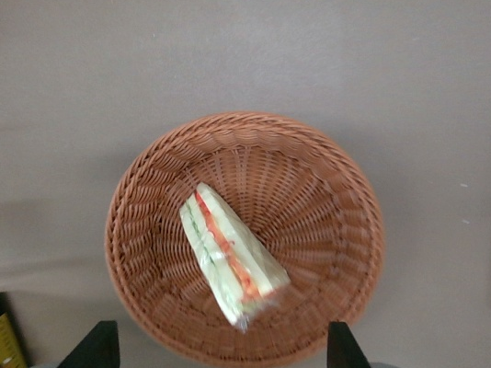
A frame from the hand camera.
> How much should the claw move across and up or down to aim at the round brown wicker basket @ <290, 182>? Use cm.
5.5cm to the right; 4.6cm up.
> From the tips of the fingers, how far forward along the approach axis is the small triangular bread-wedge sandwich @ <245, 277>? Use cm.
About 14.8cm.
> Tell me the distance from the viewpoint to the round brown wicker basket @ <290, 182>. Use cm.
About 39.8cm.
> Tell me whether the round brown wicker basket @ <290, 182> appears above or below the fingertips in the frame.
Above.
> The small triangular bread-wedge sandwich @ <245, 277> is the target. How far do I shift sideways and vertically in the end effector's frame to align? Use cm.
0.6cm to the right; 3.0cm down.
